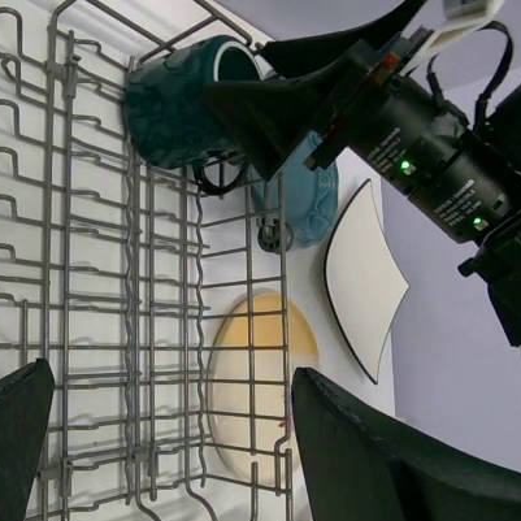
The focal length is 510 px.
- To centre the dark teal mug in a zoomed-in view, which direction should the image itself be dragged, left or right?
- right
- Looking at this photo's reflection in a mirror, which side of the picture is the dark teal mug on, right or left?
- right
